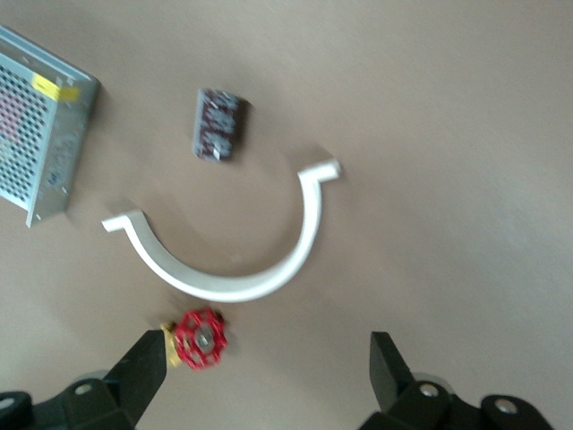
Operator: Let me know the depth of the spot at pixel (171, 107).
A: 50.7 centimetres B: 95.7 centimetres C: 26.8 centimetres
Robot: C
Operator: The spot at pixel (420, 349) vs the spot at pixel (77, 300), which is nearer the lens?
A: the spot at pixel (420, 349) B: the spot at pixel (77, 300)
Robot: A
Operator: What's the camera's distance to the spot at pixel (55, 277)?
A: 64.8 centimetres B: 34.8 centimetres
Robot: B
